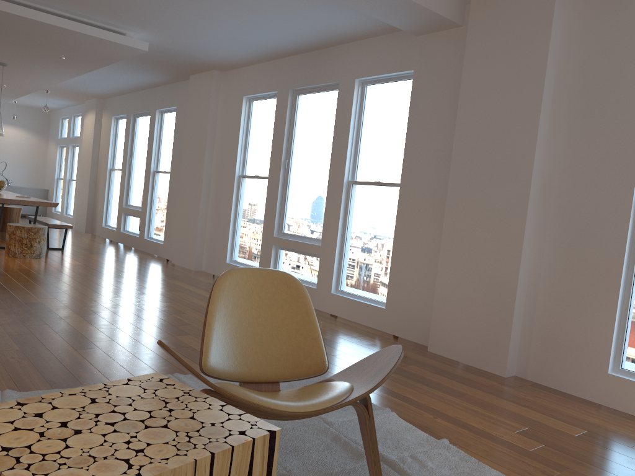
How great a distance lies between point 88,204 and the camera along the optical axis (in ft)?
36.3

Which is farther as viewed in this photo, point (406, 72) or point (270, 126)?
point (270, 126)

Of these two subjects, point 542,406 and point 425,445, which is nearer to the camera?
point 425,445

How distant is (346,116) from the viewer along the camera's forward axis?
5.47 meters

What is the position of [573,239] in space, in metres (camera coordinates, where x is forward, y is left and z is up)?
(3.68, -1.72, -0.01)

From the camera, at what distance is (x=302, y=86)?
603 centimetres

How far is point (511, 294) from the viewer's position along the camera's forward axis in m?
3.87

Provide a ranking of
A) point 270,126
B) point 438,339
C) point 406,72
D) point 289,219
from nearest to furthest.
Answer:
point 438,339 → point 406,72 → point 289,219 → point 270,126

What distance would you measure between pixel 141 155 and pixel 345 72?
529cm

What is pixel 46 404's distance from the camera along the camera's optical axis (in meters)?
1.28

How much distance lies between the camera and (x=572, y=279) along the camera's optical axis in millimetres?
3675

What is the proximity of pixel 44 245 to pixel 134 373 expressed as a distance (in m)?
4.75

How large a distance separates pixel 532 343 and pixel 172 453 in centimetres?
331

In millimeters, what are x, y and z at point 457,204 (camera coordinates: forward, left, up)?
(4255, -1082, 261)

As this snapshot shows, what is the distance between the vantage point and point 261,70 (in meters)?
6.67

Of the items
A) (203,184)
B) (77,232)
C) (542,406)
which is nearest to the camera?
(542,406)

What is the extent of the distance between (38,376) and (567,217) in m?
3.37

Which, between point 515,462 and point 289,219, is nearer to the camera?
point 515,462

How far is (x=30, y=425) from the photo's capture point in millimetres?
1166

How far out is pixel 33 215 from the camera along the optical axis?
46.0 ft

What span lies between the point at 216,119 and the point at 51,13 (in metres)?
2.42

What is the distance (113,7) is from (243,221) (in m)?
2.83

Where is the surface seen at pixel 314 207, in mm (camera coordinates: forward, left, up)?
(5893, 30, 322)
